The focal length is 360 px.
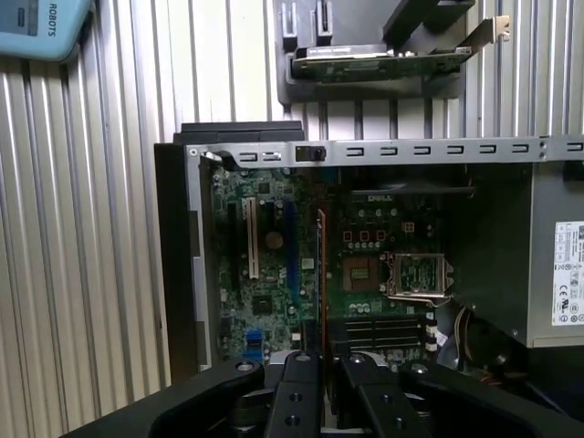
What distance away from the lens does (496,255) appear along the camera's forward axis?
0.30 meters

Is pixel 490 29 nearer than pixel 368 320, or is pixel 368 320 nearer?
pixel 490 29

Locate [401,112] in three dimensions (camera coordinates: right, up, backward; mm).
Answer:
(121, 123, -400)

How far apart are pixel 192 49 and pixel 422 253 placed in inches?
13.17

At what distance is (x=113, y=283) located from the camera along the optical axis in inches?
16.01

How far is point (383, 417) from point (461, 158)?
0.648 ft

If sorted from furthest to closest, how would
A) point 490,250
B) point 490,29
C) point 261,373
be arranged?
point 490,250, point 490,29, point 261,373

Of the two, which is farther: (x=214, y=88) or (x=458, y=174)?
(x=214, y=88)

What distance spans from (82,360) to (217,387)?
40.4 centimetres

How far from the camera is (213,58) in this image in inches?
15.26

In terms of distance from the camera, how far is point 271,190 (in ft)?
1.28

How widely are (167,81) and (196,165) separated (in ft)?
0.67

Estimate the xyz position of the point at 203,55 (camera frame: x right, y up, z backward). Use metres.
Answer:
(-0.096, 0.181, -0.387)

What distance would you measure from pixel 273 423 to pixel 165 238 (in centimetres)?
17.9

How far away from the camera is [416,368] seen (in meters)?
0.11

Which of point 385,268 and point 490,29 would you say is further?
point 385,268

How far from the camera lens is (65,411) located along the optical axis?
16.69 inches

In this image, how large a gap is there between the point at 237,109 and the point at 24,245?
0.935 ft

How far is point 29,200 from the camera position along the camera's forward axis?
397 millimetres

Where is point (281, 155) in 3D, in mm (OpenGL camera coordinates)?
(-7, 43, -232)

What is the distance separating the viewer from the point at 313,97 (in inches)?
15.39

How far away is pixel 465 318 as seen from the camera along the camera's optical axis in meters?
0.41

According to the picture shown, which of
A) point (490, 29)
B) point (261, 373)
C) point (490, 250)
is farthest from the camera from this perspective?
point (490, 250)
